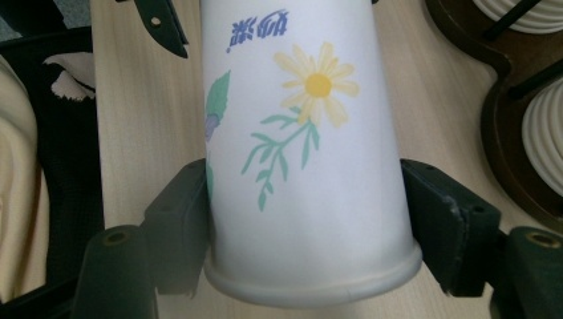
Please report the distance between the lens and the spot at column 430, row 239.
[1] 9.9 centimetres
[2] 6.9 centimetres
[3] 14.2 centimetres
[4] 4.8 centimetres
2

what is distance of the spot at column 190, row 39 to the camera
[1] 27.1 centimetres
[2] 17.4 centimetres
2

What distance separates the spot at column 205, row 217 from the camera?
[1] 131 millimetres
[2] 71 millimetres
2

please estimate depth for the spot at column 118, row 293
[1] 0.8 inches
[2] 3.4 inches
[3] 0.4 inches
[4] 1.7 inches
4

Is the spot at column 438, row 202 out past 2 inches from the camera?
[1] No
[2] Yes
2

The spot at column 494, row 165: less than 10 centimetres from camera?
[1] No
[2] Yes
1

